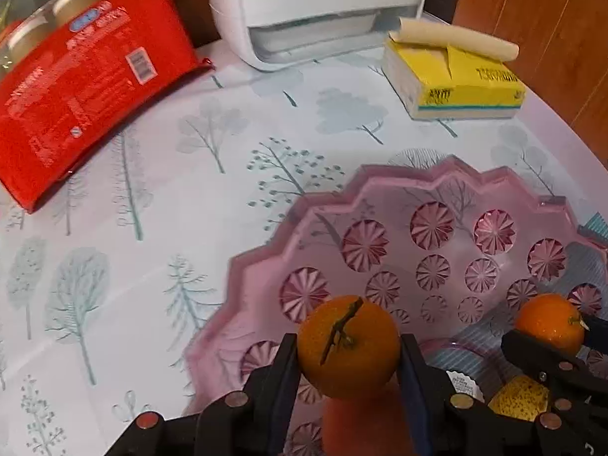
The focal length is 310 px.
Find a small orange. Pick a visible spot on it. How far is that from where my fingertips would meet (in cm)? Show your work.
Where the fingertips would meet: pixel (343, 345), depth ≈ 13.1 cm
Small orange: pixel (360, 363), depth ≈ 9.3 cm
Forward = object depth - fingertip depth = 9.3 - 13.1 = -3.8 cm
Right of the fingertips ≈ 0.6 cm
Down from the fingertips ≈ -0.4 cm
Distance = sqrt(forward^2 + right^2 + down^2) = sqrt((-3.8)^2 + 0.6^2 + (-0.4)^2) = 3.9 cm
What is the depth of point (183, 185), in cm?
23.1
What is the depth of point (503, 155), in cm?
26.0
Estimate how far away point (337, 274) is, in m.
0.163
